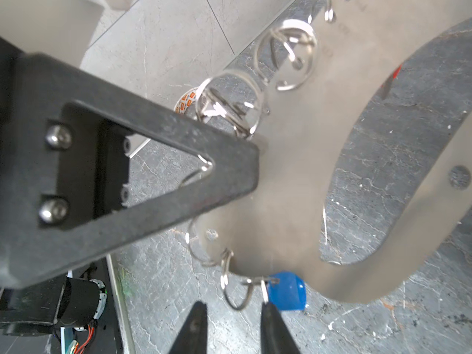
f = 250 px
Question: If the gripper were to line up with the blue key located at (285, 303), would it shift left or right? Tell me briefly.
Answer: Relative to the gripper, the blue key located at (285, 303) is on the right.

